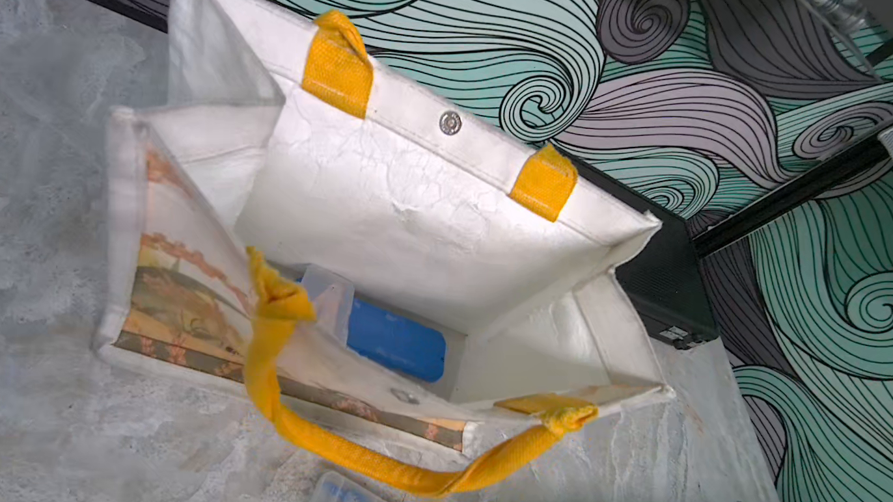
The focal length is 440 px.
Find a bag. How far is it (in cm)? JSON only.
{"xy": [299, 153], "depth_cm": 26.5}
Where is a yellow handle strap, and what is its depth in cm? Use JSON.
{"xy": [338, 80], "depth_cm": 25.0}
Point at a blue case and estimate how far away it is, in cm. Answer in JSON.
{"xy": [398, 343], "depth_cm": 40.4}
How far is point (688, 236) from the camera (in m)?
0.689
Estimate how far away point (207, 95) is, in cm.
22.5
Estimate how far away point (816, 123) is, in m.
0.632
